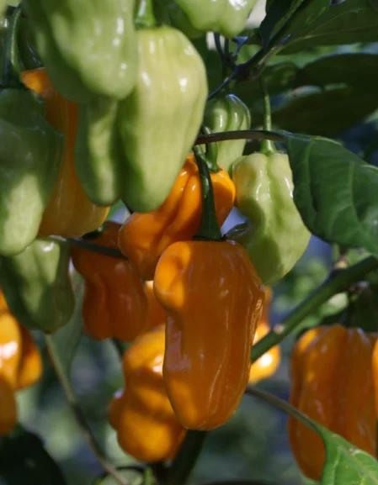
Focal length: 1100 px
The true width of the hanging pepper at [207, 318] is 25 mm.
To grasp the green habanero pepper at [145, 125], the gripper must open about 25 mm.
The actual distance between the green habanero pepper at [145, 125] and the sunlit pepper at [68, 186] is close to 41 mm.
